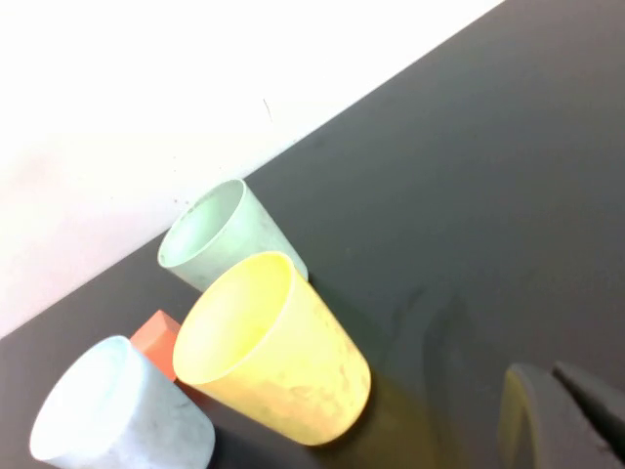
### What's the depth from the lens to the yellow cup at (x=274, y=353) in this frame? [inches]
10.3 in

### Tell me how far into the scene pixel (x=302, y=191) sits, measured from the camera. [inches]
20.2 in

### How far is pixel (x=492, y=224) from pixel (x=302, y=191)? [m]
0.204 m

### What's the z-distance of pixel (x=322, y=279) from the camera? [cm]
40.9 cm

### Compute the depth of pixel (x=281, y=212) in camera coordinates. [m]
0.510 m

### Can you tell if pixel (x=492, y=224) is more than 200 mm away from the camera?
Yes

